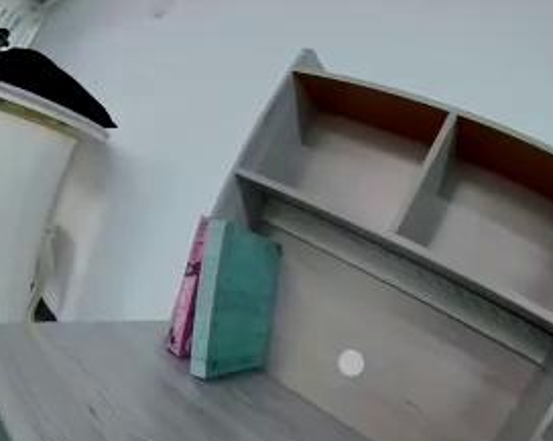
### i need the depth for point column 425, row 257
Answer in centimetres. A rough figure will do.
37 cm.

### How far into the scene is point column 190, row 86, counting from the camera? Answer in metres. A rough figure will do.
0.97 m.

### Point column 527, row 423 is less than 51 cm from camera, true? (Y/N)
Y.

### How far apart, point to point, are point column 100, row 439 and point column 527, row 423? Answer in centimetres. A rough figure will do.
54 cm.

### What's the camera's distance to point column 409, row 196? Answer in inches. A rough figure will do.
16 in.

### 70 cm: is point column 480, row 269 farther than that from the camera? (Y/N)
N.

